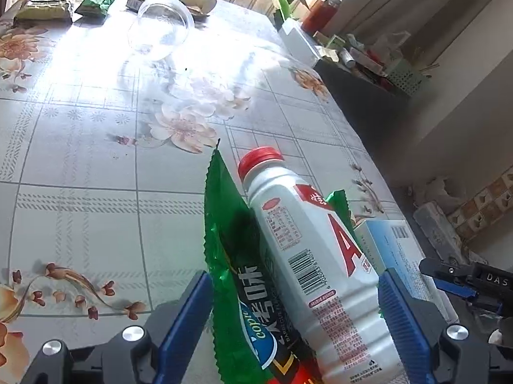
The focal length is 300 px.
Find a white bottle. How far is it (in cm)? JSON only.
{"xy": [327, 282], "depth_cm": 16.3}
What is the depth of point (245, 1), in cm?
179.1
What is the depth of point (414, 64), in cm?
118.7
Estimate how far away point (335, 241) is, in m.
0.175
